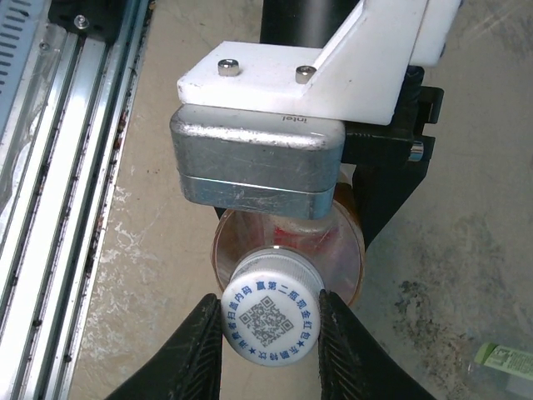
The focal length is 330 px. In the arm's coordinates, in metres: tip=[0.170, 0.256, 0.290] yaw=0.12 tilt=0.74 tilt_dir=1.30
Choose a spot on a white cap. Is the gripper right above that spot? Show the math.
White cap: at (271, 314)
Where the gripper would land: (271, 309)
Error right in the image ≈ -0.001 m
Error up in the image ≈ -0.001 m
Image right, in the arm's axes = (cos(yaw), sin(yaw)) = (cos(0.12), sin(0.12)) = (0.993, 0.120)
Image up, in the arm's axes = (-sin(yaw), cos(yaw)) = (-0.120, 0.993)
Move = error right * image right + error up * image up = -0.001 * (0.993, 0.120) + (-0.001) * (-0.120, 0.993) = (-0.001, -0.001) m
New position = tip + move = (0.170, 0.256) + (-0.001, -0.001) = (0.169, 0.255) m
Distance to move = sqrt((-0.001)^2 + (-0.001)^2) = 0.001 m
Lined up (within 0.02 m)? 0.001 < 0.02, so yes
